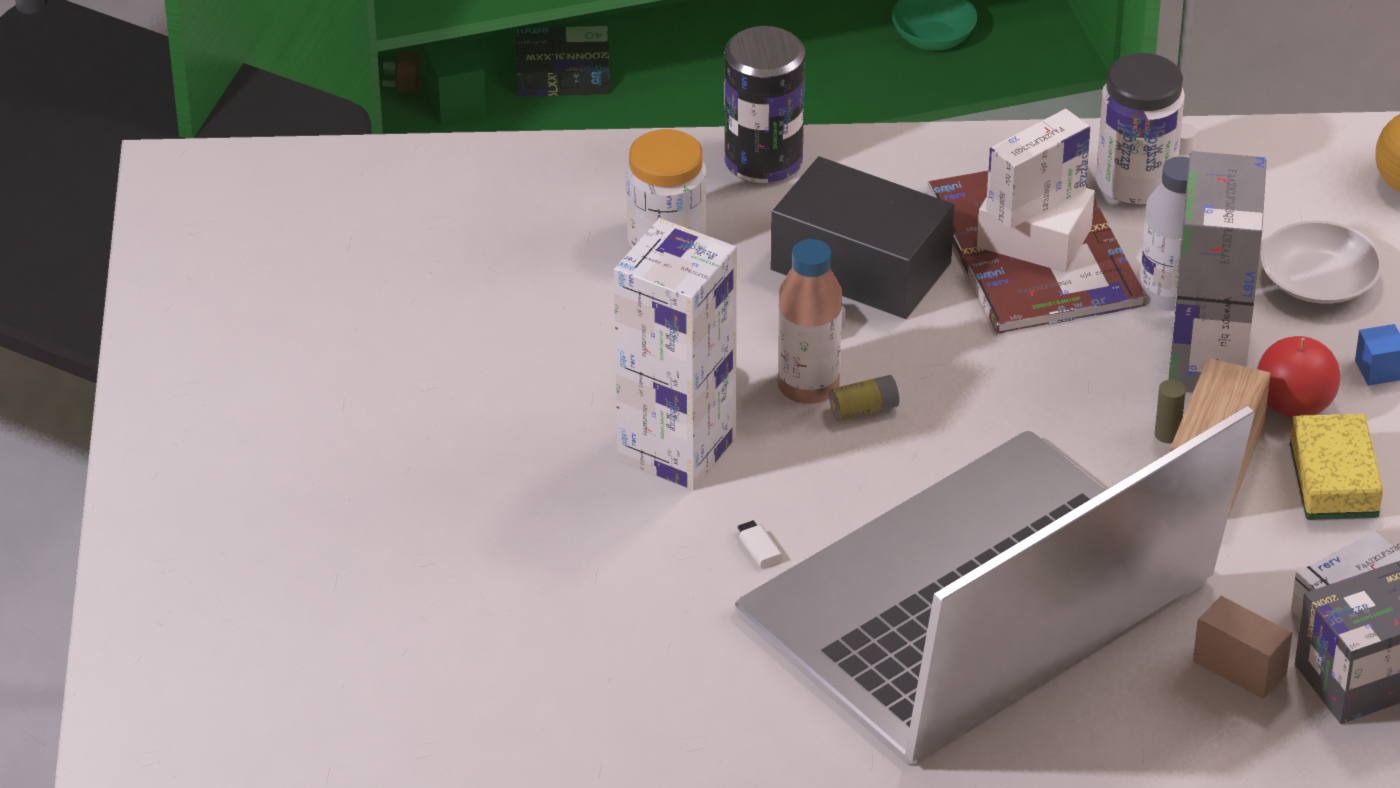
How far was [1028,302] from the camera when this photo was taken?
3422 millimetres

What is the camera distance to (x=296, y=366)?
11.103 ft

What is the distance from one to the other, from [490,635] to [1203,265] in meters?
0.621

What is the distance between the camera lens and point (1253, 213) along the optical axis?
3.252 metres

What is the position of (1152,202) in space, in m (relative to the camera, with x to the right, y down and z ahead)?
(0.361, -0.153, 3.381)

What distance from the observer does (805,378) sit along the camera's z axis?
333.3 centimetres

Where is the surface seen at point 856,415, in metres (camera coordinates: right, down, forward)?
(0.123, 0.017, 3.330)

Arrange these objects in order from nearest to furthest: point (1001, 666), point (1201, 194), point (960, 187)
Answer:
point (1001, 666) < point (1201, 194) < point (960, 187)

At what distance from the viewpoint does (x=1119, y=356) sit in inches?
133.52

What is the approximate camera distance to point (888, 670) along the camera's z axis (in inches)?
122.85

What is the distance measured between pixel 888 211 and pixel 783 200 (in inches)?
3.37

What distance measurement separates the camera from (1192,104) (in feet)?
15.900

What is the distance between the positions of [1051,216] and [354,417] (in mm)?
588

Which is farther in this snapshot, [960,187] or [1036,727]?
[960,187]

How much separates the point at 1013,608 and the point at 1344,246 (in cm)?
62.3

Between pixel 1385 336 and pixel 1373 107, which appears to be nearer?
pixel 1385 336

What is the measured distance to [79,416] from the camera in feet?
14.652

